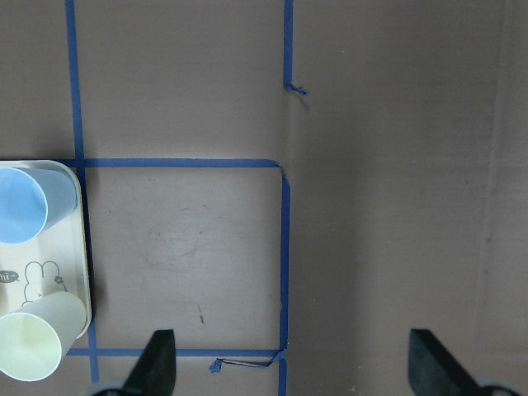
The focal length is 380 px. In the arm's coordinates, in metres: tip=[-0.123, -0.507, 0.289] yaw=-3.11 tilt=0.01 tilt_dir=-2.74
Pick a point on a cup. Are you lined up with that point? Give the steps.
Cup: at (39, 332)
Where the gripper would land: (276, 220)
Gap right in the picture ~ -0.288 m
Gap up in the picture ~ -0.126 m
Picture right, in the arm's axes = (cos(yaw), sin(yaw)) = (cos(-3.11), sin(-3.11)) = (-1.000, -0.032)
Picture up, in the arm's axes = (-sin(yaw), cos(yaw)) = (0.032, -1.000)
Move = gap right * picture right + gap up * picture up = -0.288 * (-1.000, -0.032) + (-0.126) * (0.032, -1.000) = (0.284, 0.135) m
Goal = tip + move = (-0.123, -0.507) + (0.284, 0.135) = (0.161, -0.372) m
Distance to move = sqrt(0.284**2 + 0.135**2) = 0.314 m
Lined up (within 0.02 m)? 0.314 >= 0.02, so no
